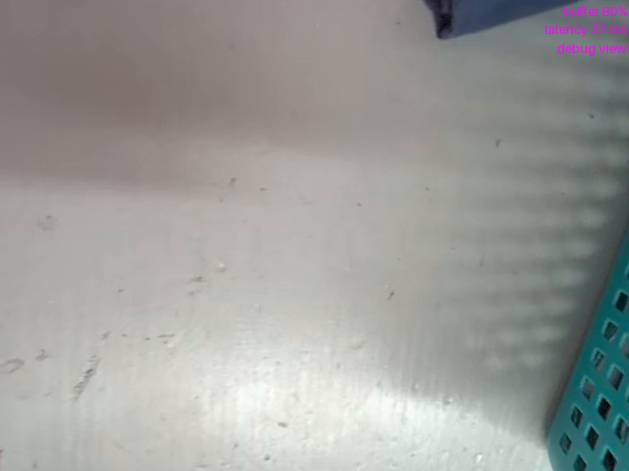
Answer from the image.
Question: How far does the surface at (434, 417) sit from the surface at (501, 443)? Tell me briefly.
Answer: Approximately 3.3 centimeters.

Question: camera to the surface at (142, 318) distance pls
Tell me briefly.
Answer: 16.0 centimeters from the camera.

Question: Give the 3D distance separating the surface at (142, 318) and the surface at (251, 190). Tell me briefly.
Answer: 4.8 centimeters or so.

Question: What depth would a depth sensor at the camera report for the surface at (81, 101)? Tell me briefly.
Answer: 14.4 centimeters from the camera.

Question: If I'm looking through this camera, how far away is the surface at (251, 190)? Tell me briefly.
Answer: 15.7 centimeters or so.

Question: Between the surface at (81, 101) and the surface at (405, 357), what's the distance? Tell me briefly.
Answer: About 12.1 centimeters.

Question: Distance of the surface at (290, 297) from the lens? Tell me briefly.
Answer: Roughly 16.7 centimeters.

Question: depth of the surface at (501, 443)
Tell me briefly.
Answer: 19.7 centimeters or so.

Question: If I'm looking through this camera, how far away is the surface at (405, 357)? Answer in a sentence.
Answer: It's 18.0 centimeters away.

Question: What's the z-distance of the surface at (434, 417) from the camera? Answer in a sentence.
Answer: It's 18.8 centimeters away.

